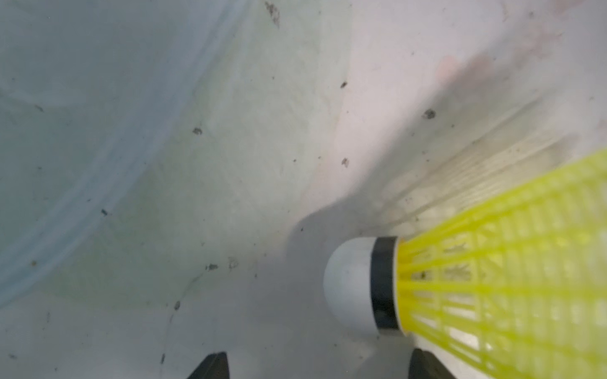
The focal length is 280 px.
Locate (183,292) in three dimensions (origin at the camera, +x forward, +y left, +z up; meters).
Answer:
(0.108, 0.045, -0.036)

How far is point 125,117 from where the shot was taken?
0.11 m

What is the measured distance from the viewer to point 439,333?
0.288 feet

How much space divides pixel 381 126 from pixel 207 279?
80 mm

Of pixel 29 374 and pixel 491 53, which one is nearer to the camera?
pixel 491 53

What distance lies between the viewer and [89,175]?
0.373 ft

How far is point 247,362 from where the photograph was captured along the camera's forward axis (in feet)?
0.34

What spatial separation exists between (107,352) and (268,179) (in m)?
0.09

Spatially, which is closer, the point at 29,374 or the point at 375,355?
the point at 375,355

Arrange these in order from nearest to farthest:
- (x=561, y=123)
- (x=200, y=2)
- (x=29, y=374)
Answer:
(x=561, y=123) < (x=200, y=2) < (x=29, y=374)

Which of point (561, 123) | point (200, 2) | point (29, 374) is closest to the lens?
point (561, 123)

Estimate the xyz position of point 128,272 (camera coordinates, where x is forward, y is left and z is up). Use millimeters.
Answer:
(112, 67, -30)

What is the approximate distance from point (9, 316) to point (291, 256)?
0.13 m

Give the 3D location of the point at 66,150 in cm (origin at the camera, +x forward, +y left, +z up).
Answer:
(11.5, 9.1, 1.4)

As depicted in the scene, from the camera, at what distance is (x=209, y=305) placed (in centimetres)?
10.6

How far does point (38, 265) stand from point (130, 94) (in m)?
0.08

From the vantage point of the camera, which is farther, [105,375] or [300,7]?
[105,375]

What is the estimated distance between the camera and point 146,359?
11.3 cm

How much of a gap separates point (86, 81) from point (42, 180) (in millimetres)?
41

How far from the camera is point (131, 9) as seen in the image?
0.351 feet

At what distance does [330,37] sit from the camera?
93 millimetres

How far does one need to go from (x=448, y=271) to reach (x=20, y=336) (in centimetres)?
17.4

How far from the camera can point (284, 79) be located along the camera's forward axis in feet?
0.32
